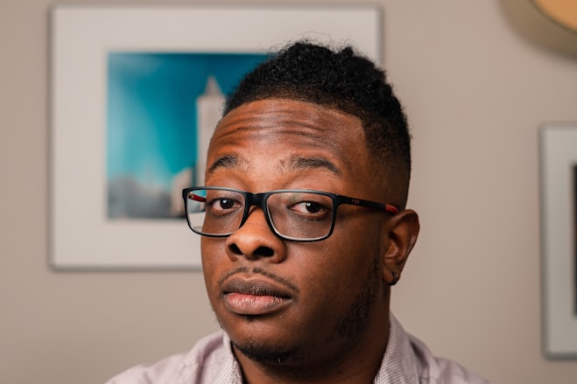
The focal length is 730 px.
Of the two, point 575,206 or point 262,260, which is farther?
point 575,206

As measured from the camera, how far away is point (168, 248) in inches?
80.3

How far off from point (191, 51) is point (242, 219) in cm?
106

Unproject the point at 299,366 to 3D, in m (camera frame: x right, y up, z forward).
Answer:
(0.02, -0.29, 1.18)

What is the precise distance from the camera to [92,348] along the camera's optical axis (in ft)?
6.67

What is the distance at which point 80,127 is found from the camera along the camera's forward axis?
2.04m

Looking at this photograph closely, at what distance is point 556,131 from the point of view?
6.85 ft

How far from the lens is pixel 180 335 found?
2.05 m

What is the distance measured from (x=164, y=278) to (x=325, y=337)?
1004 millimetres

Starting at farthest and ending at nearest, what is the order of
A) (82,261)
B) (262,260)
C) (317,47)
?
(82,261), (317,47), (262,260)

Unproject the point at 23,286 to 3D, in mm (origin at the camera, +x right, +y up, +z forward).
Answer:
(-746, -266, 2030)

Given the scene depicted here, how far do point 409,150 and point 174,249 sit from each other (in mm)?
909

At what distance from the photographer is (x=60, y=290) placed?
2.03 m

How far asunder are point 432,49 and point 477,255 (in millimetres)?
602

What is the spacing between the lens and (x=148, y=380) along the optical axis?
1.32 metres

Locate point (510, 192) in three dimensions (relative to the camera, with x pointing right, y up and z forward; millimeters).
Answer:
(630, -3, 2100)

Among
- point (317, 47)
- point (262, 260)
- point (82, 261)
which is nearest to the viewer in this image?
point (262, 260)

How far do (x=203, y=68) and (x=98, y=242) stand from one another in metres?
0.57

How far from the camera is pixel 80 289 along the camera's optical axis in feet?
6.68

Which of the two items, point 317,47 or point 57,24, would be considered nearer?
point 317,47

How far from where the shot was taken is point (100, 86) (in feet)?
6.74

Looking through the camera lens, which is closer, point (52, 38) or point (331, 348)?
point (331, 348)

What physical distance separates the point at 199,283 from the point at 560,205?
1046mm
